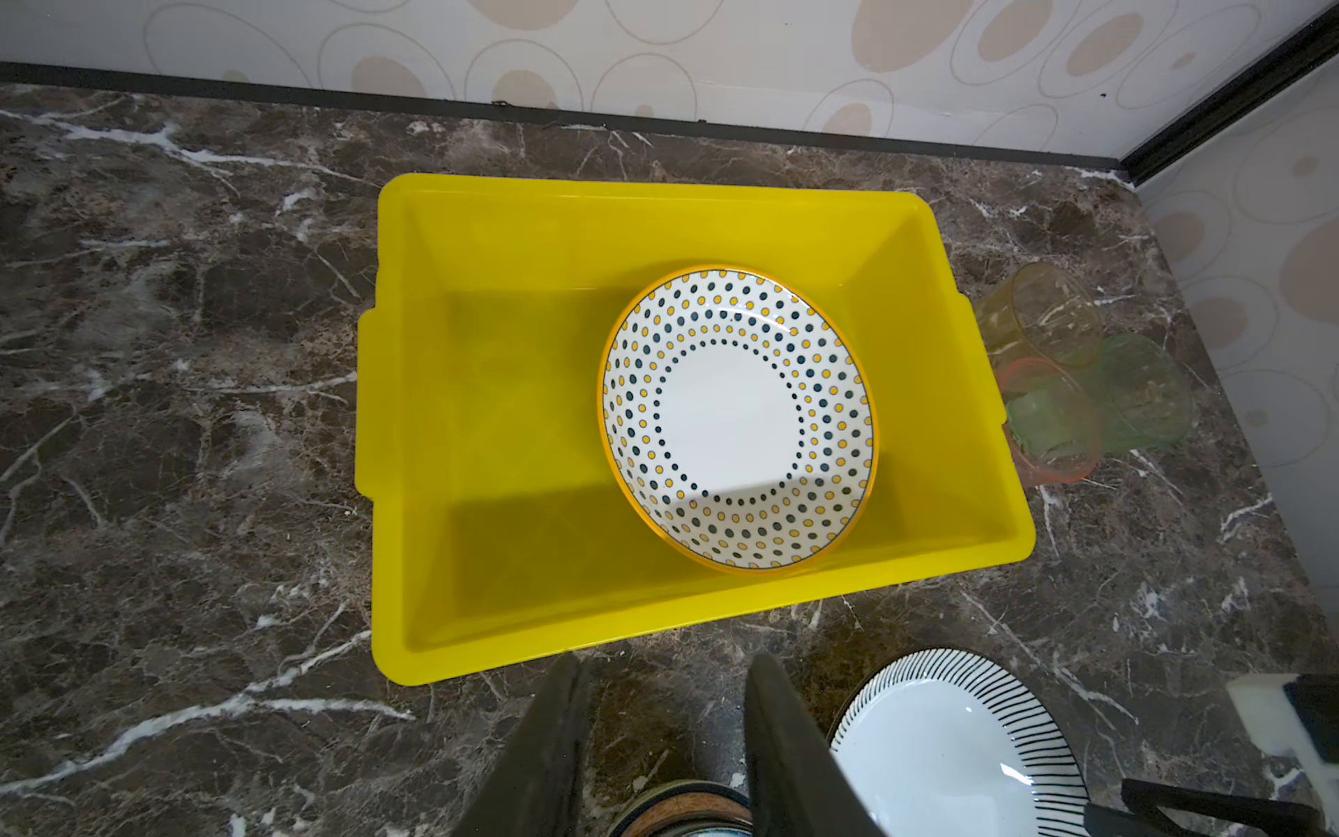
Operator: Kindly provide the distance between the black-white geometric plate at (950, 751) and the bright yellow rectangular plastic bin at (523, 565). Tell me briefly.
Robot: Close to 0.313 m.
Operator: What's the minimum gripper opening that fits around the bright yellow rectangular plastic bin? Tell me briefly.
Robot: Maybe 0.240 m.
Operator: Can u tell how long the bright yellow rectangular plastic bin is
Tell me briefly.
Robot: Looks like 0.376 m.
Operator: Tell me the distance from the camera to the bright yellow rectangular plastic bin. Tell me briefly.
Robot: Close to 0.303 m.
